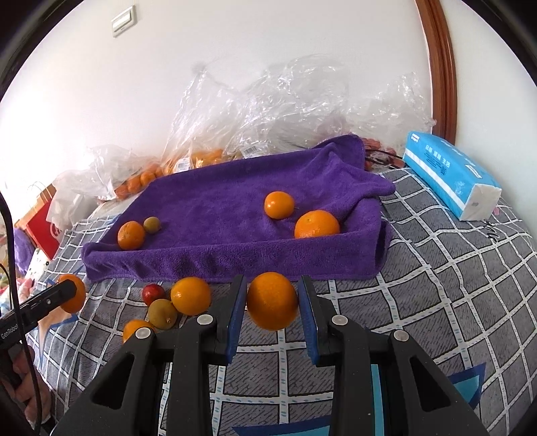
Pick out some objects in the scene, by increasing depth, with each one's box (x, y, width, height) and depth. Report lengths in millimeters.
small red fruit: [142, 283, 24, 24]; 158 mm
purple towel: [82, 135, 313, 147]; 241 mm
clear plastic bag: [162, 55, 272, 119]; 283 mm
clear plastic bag: [53, 145, 109, 56]; 360 mm

